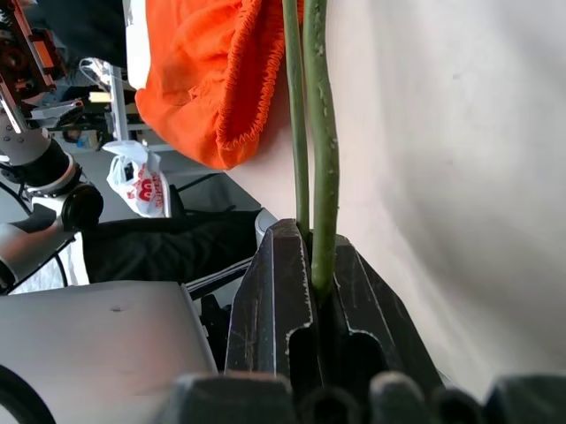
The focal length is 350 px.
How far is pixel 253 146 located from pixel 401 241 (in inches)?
3.77

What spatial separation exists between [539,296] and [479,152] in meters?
0.04

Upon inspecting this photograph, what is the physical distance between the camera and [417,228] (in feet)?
0.40

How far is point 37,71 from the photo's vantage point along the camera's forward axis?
25.1 centimetres

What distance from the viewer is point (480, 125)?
96 millimetres

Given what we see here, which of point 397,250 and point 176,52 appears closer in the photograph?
point 397,250

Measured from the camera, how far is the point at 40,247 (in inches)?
14.97

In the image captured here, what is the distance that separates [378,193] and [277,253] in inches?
3.04

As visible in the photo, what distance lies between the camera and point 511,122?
0.09m

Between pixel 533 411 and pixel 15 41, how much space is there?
0.33m

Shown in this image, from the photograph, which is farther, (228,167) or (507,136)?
(228,167)

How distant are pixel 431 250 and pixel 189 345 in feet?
0.77

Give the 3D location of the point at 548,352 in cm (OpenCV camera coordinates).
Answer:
(7.1, 3.8, 9.2)

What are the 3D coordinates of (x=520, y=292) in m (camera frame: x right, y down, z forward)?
(0.066, 0.022, 0.095)

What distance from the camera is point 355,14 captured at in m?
0.13

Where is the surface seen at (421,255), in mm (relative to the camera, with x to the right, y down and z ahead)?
(50, 16, 122)

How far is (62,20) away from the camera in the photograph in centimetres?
87.5

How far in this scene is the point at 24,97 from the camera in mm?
251

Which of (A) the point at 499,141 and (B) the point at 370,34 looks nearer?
(A) the point at 499,141

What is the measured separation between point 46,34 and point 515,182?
0.32 metres

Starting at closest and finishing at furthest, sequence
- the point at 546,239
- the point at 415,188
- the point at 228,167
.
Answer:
the point at 546,239, the point at 415,188, the point at 228,167

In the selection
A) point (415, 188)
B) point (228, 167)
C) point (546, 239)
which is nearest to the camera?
point (546, 239)

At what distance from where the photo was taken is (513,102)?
0.290 ft
